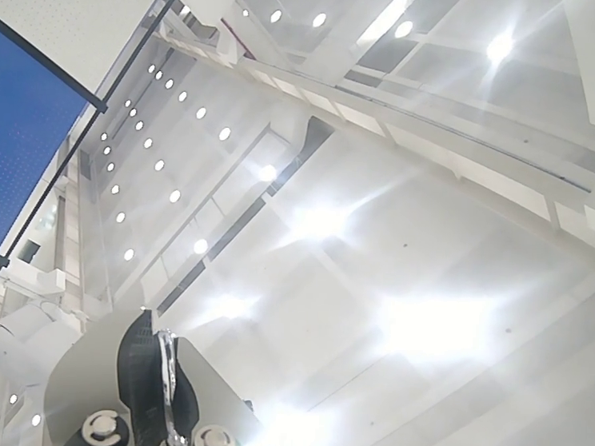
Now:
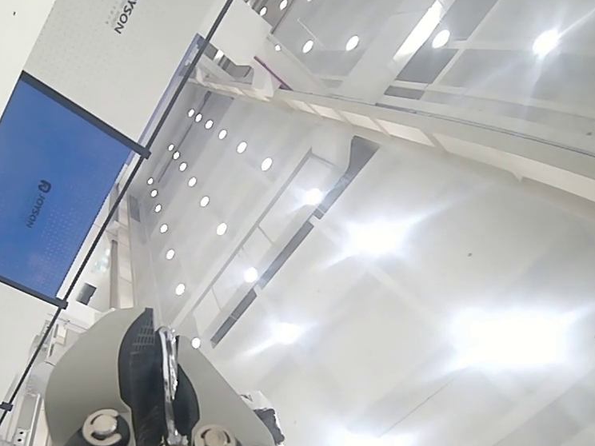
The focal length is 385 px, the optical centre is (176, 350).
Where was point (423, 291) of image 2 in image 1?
[361, 276]
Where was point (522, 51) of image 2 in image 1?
[476, 53]
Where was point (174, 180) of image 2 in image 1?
[129, 139]
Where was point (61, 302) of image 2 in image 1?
[3, 259]
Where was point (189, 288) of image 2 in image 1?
[138, 255]
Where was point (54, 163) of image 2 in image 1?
[1, 106]
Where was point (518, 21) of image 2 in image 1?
[478, 22]
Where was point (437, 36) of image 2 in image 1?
[400, 26]
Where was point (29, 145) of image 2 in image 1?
out of view
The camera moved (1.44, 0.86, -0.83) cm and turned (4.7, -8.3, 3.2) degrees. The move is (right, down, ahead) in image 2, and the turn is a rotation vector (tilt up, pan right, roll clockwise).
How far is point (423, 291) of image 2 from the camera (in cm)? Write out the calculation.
Same point in image 1: (361, 276)
Lens distortion: too large to triangulate
Estimated depth ≈ 504.5 cm
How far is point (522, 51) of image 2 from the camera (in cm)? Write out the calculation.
Same point in image 1: (476, 53)
Lens distortion: too large to triangulate
Estimated depth ≈ 436.6 cm
